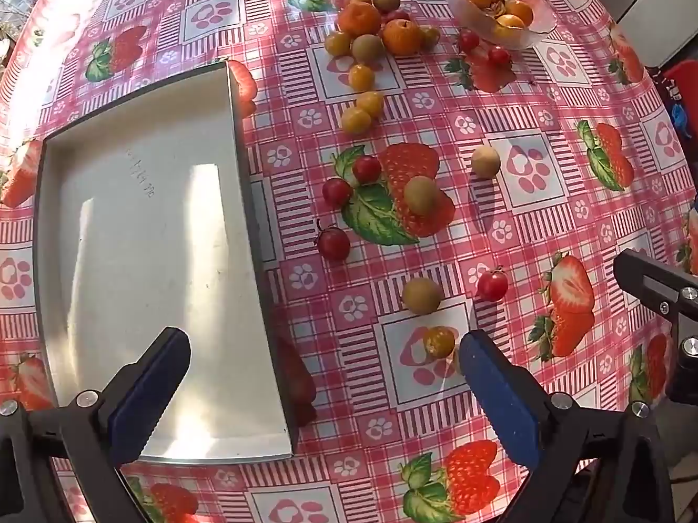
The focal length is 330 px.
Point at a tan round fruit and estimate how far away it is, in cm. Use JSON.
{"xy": [423, 294], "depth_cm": 20.4}
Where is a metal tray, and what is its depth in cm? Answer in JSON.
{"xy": [145, 242], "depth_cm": 23.3}
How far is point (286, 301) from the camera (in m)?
0.227
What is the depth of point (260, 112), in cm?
25.6
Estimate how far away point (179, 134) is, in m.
0.248
